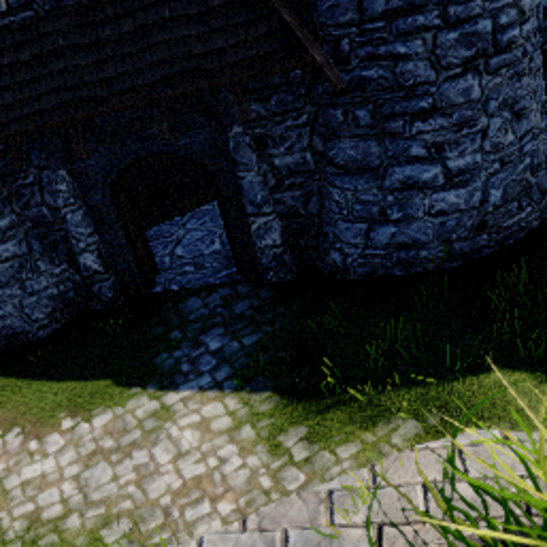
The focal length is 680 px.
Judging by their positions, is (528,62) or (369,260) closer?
(528,62)

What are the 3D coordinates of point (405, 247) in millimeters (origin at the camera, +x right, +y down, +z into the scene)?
(1953, -335, 11089)

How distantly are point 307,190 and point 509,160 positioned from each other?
3.02m

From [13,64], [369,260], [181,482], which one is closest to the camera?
[181,482]

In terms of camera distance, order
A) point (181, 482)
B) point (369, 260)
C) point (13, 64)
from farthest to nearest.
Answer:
1. point (369, 260)
2. point (13, 64)
3. point (181, 482)

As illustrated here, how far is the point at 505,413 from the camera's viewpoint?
8.85 metres

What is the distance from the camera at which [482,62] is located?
9838 millimetres

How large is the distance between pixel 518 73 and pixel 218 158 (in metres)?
4.45

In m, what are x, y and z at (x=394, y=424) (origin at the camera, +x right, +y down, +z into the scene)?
(1.55, 2.04, 9.24)

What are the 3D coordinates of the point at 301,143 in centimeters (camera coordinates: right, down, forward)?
(35, -201, 1128)

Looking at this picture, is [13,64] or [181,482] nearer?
[181,482]

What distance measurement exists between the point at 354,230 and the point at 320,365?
238 centimetres

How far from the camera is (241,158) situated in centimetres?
1120

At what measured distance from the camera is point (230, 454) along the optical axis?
31.1 feet

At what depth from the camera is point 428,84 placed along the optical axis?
9.94m

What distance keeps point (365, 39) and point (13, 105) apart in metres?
5.13

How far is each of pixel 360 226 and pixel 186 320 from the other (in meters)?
3.42

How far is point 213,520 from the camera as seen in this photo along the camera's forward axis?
340 inches

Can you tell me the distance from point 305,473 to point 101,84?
6.20 metres

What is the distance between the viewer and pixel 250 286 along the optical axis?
12614 millimetres

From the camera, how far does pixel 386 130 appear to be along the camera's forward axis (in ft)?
34.6

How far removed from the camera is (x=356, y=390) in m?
9.65

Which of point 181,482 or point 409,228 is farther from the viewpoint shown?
point 409,228
